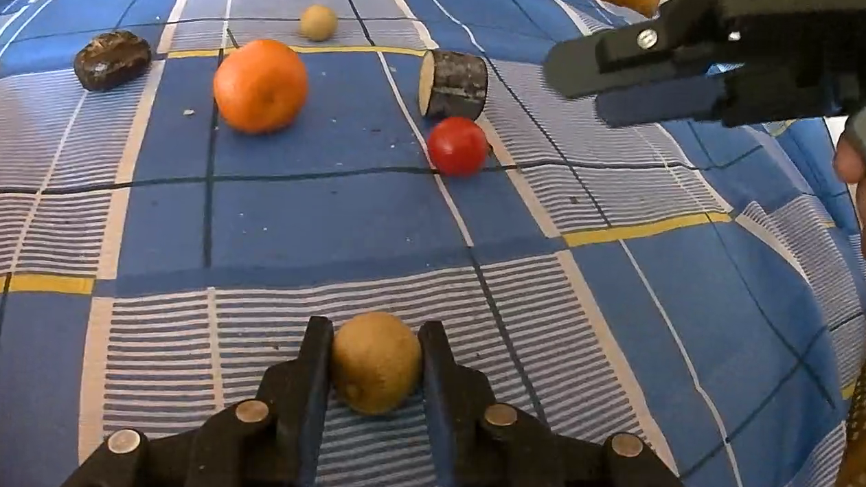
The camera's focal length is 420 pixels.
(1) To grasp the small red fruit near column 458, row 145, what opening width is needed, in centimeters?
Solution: ~2.6 centimeters.
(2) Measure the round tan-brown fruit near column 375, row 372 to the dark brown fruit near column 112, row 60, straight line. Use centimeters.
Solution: ~19.3 centimeters.
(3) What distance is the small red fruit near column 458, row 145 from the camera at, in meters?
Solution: ~0.166 meters.
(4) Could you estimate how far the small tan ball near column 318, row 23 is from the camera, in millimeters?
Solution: ~235 millimeters.
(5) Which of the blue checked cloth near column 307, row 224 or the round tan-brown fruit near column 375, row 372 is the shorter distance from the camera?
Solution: The round tan-brown fruit.
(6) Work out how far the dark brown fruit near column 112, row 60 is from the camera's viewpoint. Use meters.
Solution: ~0.173 meters.
